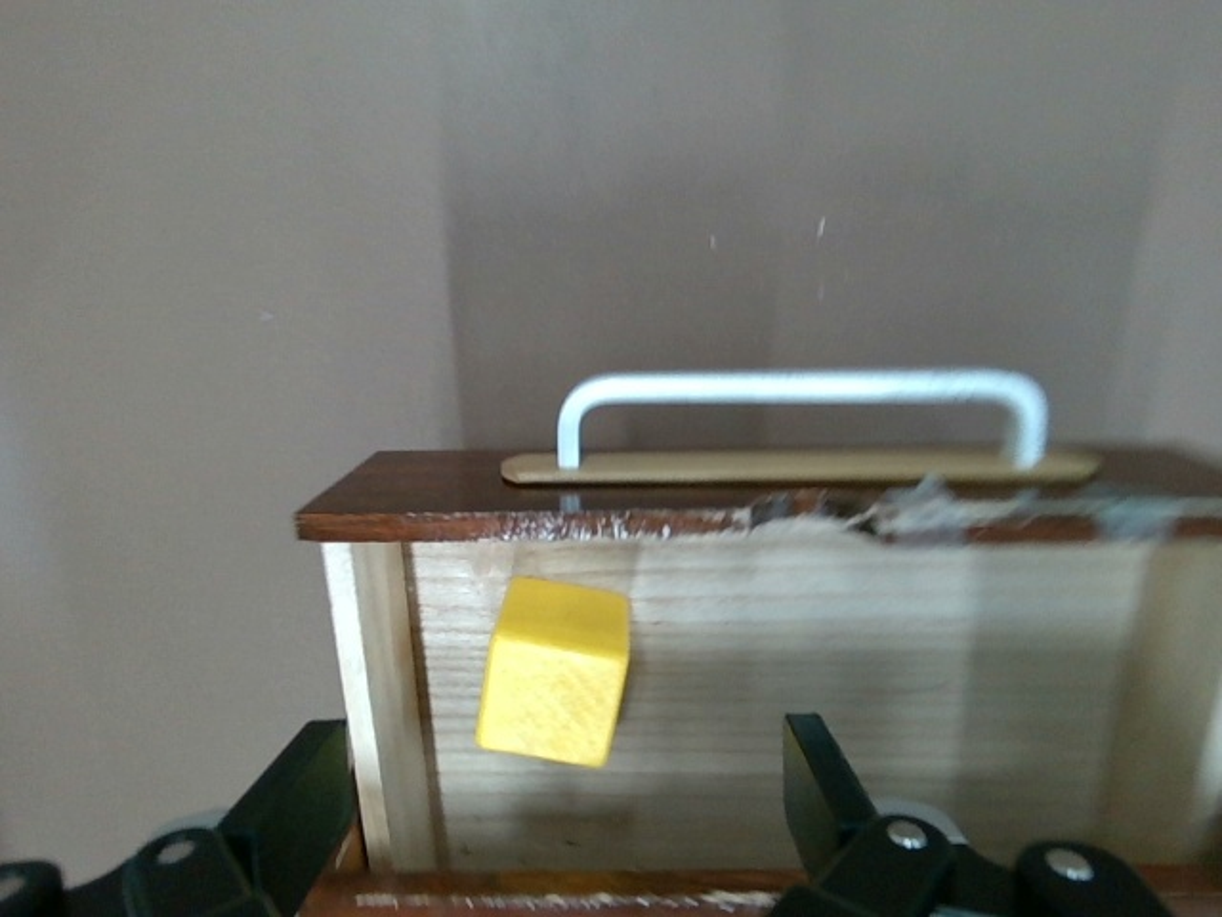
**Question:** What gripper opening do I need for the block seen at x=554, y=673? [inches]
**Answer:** Roughly 1.9 inches.

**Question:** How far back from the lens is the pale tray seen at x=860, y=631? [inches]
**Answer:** Roughly 12.0 inches.

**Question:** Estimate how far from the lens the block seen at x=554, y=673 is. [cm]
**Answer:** Roughly 26.0 centimeters.

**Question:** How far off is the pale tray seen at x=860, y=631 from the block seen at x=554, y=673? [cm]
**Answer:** Roughly 13.1 centimeters.

